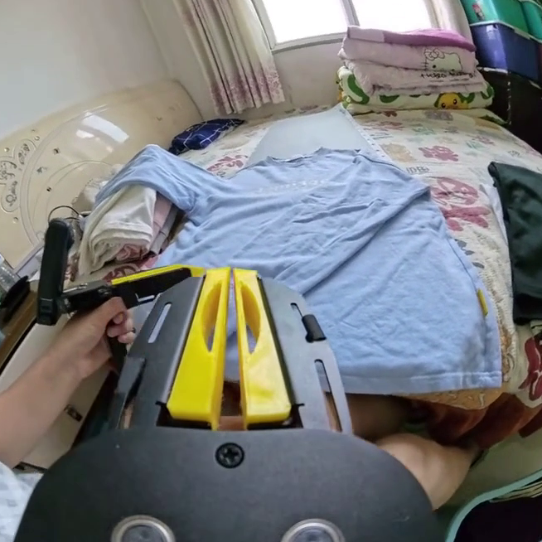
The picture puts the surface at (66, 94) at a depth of 816 mm.
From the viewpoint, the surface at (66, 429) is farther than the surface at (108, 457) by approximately 449 mm.
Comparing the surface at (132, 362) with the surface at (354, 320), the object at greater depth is the surface at (354, 320).
